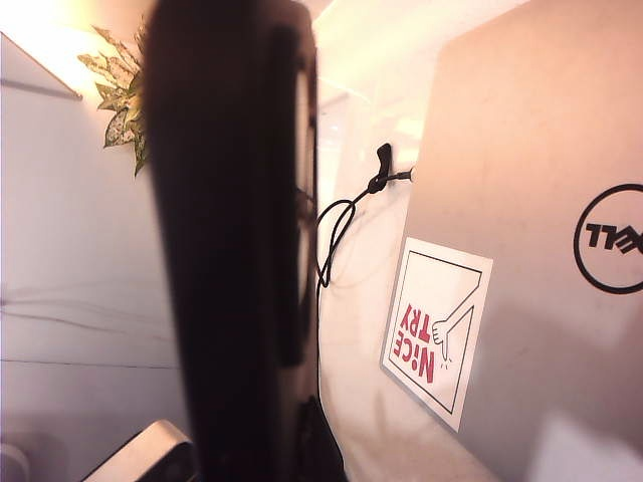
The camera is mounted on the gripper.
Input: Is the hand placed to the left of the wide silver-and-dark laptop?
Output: Yes.
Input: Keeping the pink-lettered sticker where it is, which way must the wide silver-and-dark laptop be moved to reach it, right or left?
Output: Left.
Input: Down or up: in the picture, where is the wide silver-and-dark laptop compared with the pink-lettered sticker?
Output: Up.
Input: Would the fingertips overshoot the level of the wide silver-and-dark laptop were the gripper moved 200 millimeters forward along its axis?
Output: Yes.
